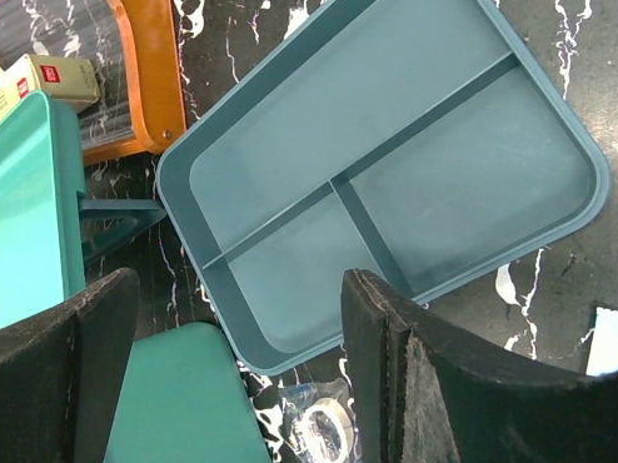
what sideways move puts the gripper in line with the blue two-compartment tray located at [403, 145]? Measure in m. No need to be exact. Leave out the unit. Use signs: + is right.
+0.08
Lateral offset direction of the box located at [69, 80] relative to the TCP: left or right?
left
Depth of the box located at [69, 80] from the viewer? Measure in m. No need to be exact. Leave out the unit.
0.35
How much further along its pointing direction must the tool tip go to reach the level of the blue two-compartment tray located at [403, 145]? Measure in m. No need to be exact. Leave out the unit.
0.11
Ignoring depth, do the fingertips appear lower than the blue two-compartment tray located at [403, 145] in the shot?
yes
